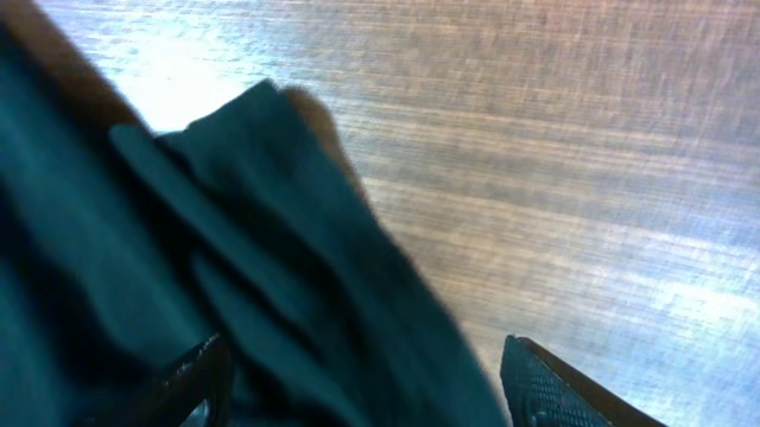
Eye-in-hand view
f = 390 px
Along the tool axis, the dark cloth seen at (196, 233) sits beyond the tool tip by 4.2 cm.
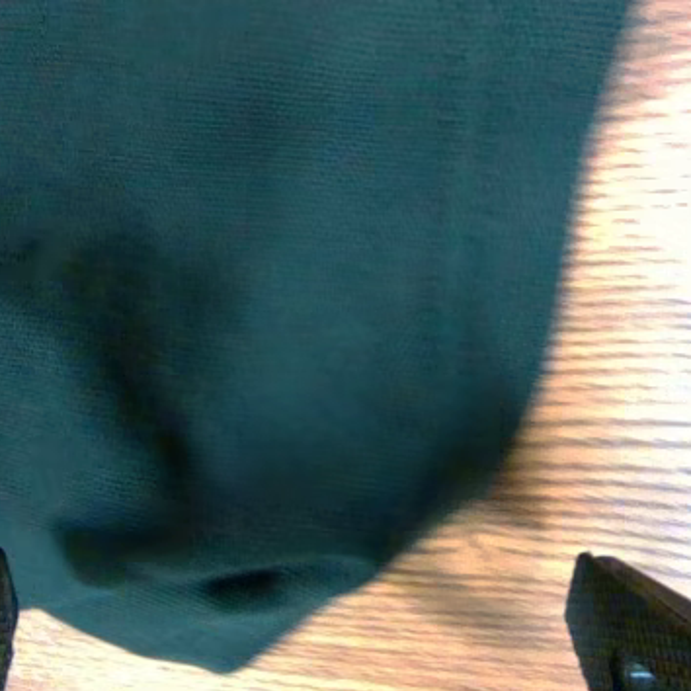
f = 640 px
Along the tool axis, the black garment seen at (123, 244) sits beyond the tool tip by 3.6 cm.
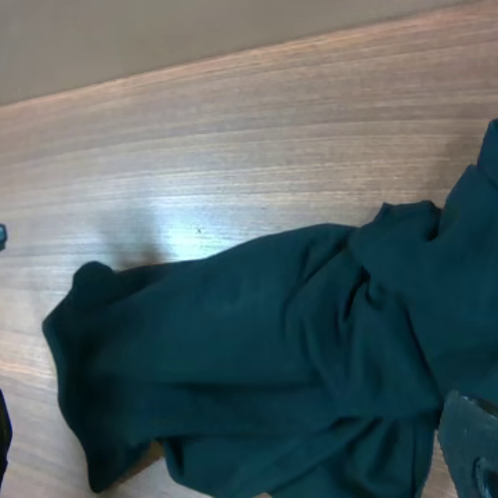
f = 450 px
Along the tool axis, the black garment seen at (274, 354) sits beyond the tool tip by 20.4 cm.
